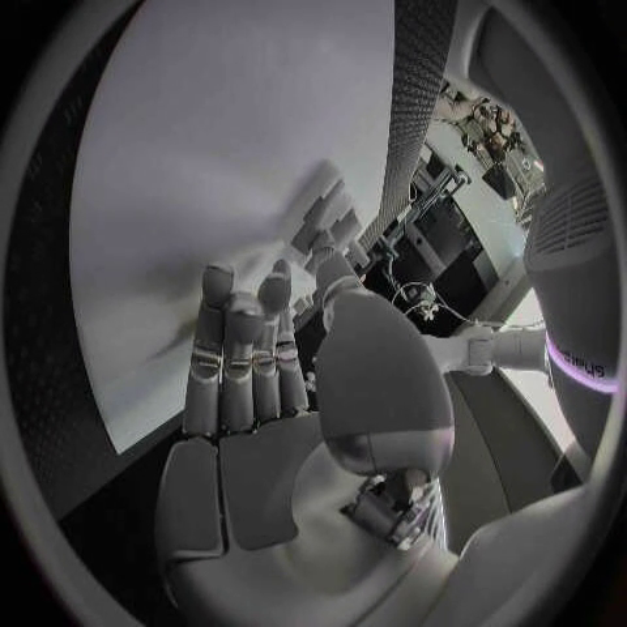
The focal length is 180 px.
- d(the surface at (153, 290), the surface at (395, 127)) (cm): 21.8
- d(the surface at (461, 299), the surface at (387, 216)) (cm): 246.1
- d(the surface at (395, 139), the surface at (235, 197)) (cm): 18.6
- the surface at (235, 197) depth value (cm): 6.8
